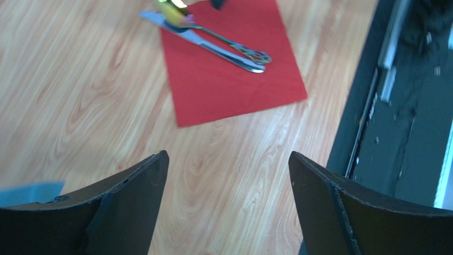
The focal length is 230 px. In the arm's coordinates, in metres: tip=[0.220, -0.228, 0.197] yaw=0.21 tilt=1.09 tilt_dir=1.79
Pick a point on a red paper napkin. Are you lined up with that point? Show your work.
Red paper napkin: pixel (219, 91)
Going straight down, the gripper lands at: (231, 170)
Offset right in the picture ≈ -0.019 m
Offset up in the picture ≈ 0.120 m
Picture right, in the arm's axes = (cos(yaw), sin(yaw)) = (cos(0.21), sin(0.21)) = (0.978, 0.208)
Picture up, in the arm's axes = (-sin(yaw), cos(yaw)) = (-0.208, 0.978)
Move = offset right * picture right + offset up * picture up = -0.019 * (0.978, 0.208) + 0.120 * (-0.208, 0.978) = (-0.044, 0.113) m
Target = tip + move = (0.220, -0.228) + (-0.044, 0.113) = (0.176, -0.115) m
Length of the move = sqrt((-0.044)^2 + 0.113^2) = 0.121 m
Lined up (within 0.02 m)? 0.121 >= 0.02, so no
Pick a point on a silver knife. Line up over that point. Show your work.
Silver knife: pixel (151, 16)
Going straight down, the gripper lands at: (231, 170)
Offset right in the picture ≈ -0.134 m
Offset up in the picture ≈ 0.250 m
Picture right, in the arm's axes = (cos(yaw), sin(yaw)) = (cos(0.21), sin(0.21)) = (0.978, 0.208)
Picture up, in the arm's axes = (-sin(yaw), cos(yaw)) = (-0.208, 0.978)
Move = offset right * picture right + offset up * picture up = -0.134 * (0.978, 0.208) + 0.250 * (-0.208, 0.978) = (-0.183, 0.217) m
Target = tip + move = (0.220, -0.228) + (-0.183, 0.217) = (0.037, -0.011) m
Length of the move = sqrt((-0.183)^2 + 0.217^2) = 0.284 m
Lined up before the move (within 0.02 m)? 0.284 >= 0.02, so no
